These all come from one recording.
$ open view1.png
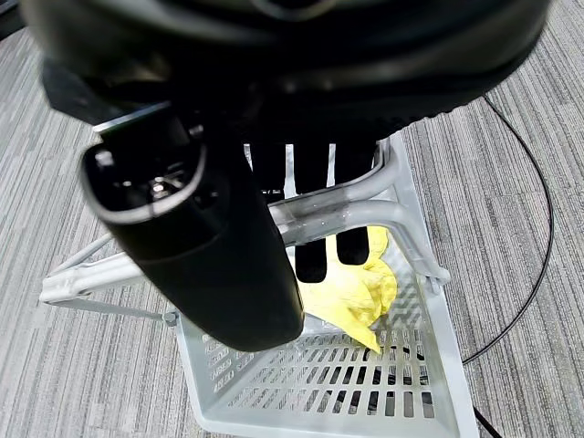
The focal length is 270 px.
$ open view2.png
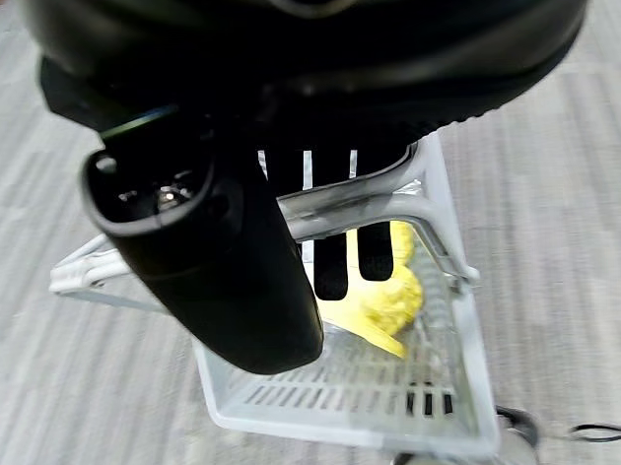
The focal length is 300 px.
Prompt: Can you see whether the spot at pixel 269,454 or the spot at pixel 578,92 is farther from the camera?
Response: the spot at pixel 578,92

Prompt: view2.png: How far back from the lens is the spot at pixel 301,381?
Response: approximately 12.3 inches

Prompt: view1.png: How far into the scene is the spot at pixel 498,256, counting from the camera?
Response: approximately 21.8 inches

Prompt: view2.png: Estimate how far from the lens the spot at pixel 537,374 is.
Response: approximately 20.2 inches

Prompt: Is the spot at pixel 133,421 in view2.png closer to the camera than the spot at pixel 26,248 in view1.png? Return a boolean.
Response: true

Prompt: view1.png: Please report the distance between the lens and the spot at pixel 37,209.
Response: approximately 49.4 inches

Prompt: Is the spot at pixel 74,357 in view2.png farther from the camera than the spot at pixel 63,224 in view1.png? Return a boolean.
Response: false

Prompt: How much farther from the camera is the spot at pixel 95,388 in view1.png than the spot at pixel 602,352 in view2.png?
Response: 10.7 inches

